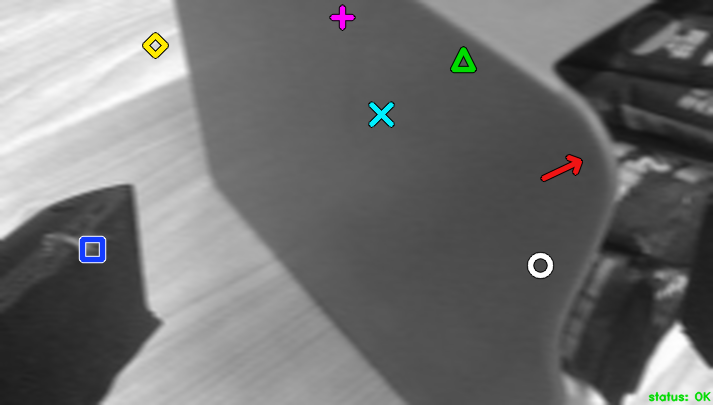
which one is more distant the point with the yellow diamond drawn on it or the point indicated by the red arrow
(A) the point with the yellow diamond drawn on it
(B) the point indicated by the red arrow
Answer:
(A) the point with the yellow diamond drawn on it
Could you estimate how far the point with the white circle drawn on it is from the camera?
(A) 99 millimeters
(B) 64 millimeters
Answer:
(A) 99 millimeters
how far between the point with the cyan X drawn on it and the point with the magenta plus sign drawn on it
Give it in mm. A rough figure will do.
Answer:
19 millimeters
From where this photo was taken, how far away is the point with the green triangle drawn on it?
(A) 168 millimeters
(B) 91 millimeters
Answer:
(B) 91 millimeters
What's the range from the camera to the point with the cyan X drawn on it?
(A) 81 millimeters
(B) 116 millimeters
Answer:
(B) 116 millimeters
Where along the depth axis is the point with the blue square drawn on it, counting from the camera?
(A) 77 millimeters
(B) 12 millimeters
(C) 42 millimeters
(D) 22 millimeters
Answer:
(A) 77 millimeters
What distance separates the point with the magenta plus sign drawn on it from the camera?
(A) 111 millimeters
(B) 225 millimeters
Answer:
(A) 111 millimeters
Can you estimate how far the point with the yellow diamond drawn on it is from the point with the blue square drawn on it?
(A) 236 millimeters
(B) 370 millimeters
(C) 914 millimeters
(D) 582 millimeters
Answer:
(A) 236 millimeters
